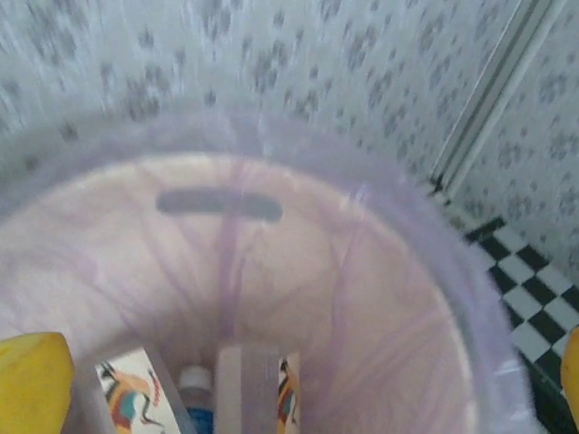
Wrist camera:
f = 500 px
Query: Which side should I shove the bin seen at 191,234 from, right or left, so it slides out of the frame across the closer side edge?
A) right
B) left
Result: A) right
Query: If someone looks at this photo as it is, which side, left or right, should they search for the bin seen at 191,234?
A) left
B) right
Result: A) left
